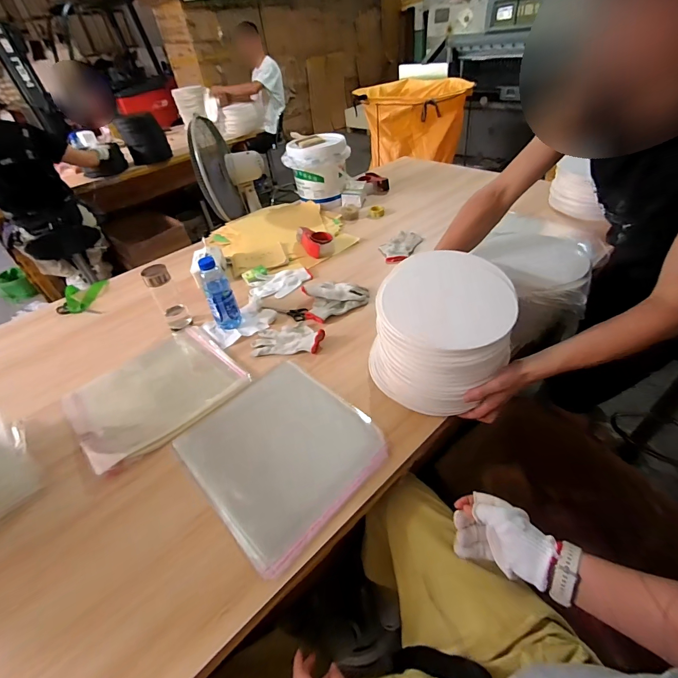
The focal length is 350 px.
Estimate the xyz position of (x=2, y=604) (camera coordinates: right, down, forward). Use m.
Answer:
(-0.505, 0.396, 0.565)

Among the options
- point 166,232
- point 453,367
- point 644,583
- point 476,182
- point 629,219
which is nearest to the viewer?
point 644,583

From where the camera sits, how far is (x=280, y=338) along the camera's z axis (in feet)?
2.95

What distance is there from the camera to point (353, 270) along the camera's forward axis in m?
1.11

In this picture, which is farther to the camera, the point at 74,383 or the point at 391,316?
the point at 74,383

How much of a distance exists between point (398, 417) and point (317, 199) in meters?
1.08

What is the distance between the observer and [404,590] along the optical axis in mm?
611

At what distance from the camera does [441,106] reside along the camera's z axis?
2.04 m

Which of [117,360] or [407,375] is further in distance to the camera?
[117,360]

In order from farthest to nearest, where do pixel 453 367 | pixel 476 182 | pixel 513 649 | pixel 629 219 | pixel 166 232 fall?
pixel 166 232
pixel 476 182
pixel 629 219
pixel 453 367
pixel 513 649

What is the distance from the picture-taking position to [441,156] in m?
2.30

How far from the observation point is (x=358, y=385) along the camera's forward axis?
2.564 feet

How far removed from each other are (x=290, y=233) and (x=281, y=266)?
17.8cm

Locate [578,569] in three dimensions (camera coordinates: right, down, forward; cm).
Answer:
(27.7, 26.4, 42.1)

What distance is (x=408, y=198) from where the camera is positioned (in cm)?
153.3

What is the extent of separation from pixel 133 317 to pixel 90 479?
539 mm

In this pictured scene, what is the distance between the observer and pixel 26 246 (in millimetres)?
1730

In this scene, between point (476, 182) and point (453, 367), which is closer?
point (453, 367)

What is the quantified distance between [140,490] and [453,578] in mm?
555

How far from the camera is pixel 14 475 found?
66.2cm

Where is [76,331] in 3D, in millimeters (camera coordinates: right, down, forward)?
(-754, -29, 1036)

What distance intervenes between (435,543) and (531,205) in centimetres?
127.1

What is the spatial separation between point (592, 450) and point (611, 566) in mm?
658
